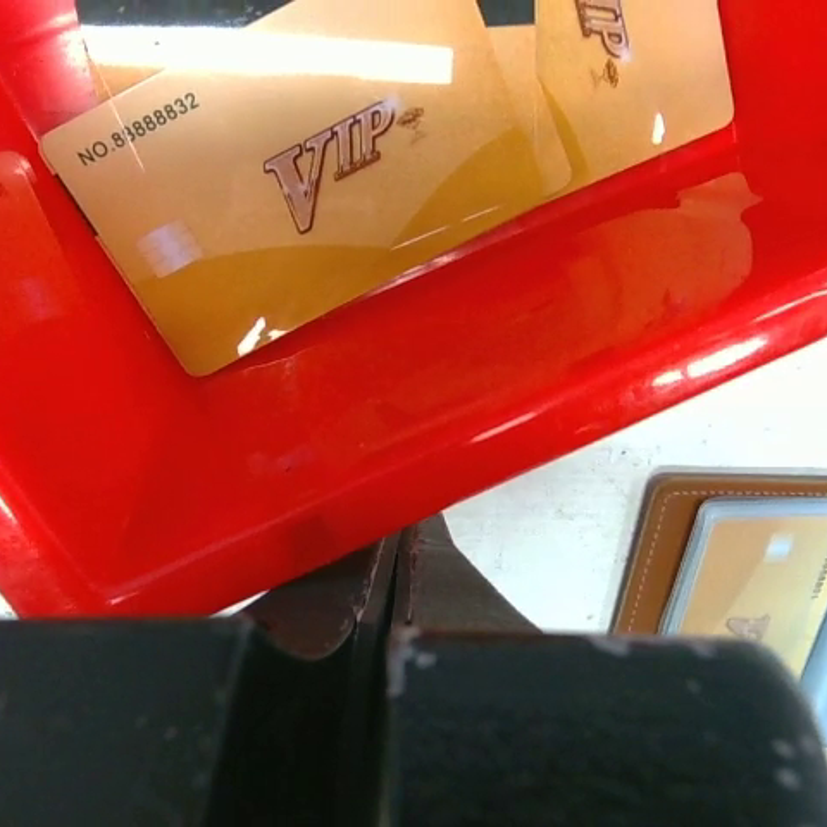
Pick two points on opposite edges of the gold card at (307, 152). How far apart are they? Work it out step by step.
True size ≈ 8.6 cm
Endpoints: (110, 255), (493, 56)
Size in the image = sqrt((493 - 110)^2 + (255 - 56)^2) = 432 px
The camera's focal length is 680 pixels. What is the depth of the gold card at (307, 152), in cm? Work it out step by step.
Depth = focal length * true size / size in the image = 680 * 8.6 / 432 = 13.5 cm
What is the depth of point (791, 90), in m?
0.138
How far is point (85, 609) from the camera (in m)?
0.086
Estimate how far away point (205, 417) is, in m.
0.127
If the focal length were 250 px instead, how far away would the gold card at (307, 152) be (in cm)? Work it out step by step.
Depth = focal length * true size / size in the image = 250 * 8.6 / 432 = 5.0 cm
